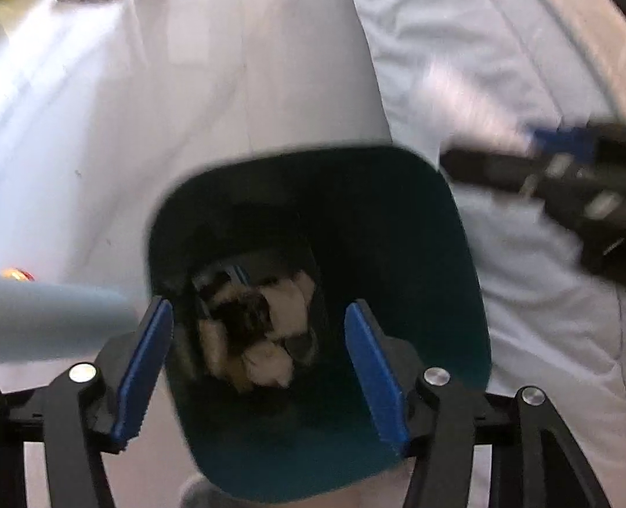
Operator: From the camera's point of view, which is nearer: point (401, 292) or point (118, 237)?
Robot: point (401, 292)
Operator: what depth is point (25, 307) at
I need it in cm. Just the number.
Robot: 15.0
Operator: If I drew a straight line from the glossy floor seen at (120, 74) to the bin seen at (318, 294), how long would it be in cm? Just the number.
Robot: 46.9
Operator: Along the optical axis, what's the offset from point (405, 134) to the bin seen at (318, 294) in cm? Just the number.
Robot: 14.0
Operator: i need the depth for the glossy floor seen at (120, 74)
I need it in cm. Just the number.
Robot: 46.6
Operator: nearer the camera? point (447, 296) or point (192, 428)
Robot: point (192, 428)
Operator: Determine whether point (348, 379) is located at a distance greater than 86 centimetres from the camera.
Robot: No.
